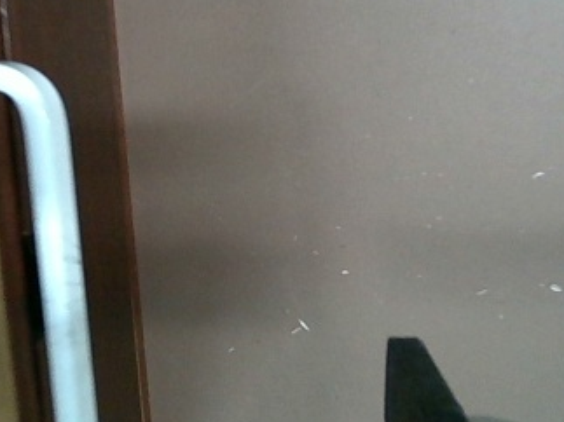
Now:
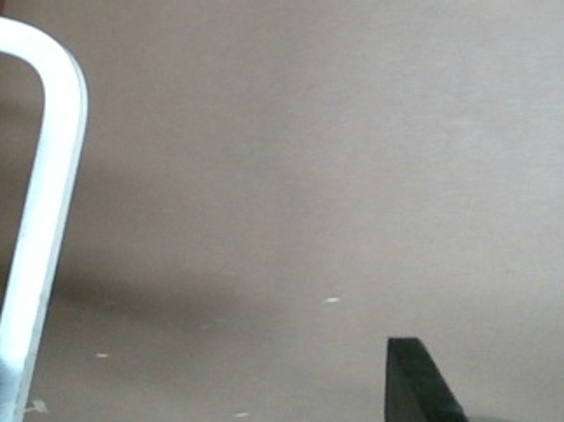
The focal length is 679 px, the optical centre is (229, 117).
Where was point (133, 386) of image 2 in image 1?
[381, 290]
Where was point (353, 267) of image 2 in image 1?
[554, 140]
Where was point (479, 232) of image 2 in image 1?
out of view
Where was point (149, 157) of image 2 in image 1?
[339, 95]
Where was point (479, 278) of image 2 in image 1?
out of view
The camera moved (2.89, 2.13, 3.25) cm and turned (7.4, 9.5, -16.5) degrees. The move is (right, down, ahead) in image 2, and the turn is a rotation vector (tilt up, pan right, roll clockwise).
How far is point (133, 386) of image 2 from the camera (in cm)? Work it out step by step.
Same point in image 1: (381, 290)
Lens distortion: small
Without the rotation = (381, 290) rotated by (-7.4, -9.5, 16.5) degrees = (202, 404)
Disparity in x = 202 - 133 = 69 px
Pixels from centre = 202 - 229 = -27 px
Depth = (focal length × move right - pixels from centre × move ahead) / disparity = (679 × 2.89 - (-27) × 3.25) / 69 = (1962.31 - (-87.75)) / 69 = 2050.06 / 69 = 29.7 cm
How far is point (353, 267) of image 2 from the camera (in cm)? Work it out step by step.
Same point in image 1: (554, 140)
Lens distortion: small
Without the rotation = (554, 140) rotated by (-7.4, -9.5, 16.5) degrees = (400, 296)
Disparity in x = 400 - 353 = 47 px
Pixels from centre = 400 - 229 = 171 px
Depth = (focal length × move right - pixels from centre × move ahead) / disparity = (679 × 2.89 - 171 × 3.25) / 47 = (1962.31 - 555.75) / 47 = 1406.56 / 47 = 29.9 cm
